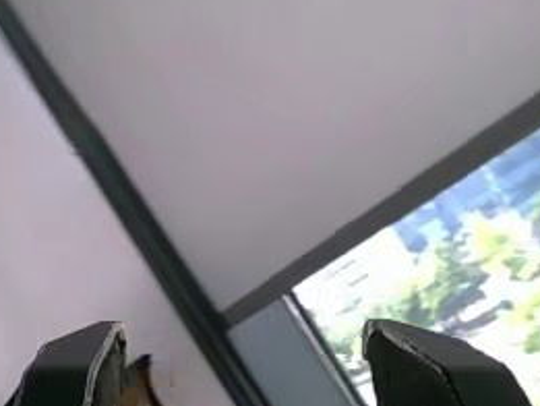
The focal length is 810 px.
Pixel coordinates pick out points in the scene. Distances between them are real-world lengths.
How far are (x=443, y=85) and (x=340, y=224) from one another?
0.630 feet

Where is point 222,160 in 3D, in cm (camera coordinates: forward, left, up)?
(100.7, 6.0, 4.9)

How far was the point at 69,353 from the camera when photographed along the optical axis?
0.085 meters

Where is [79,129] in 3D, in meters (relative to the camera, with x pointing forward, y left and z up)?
(1.102, 0.261, 0.098)

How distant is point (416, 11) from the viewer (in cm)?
87.4

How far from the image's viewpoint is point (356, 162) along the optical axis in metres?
0.930

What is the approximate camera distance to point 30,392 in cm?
7.6

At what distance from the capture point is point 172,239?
105.8cm

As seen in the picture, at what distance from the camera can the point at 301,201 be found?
0.967 m

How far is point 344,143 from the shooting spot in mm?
933

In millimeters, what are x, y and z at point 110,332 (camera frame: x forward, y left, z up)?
(92, 18, -15)

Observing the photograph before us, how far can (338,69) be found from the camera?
92.4 centimetres

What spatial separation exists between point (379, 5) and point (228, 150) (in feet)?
0.808

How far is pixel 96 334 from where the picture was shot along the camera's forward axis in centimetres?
9.0
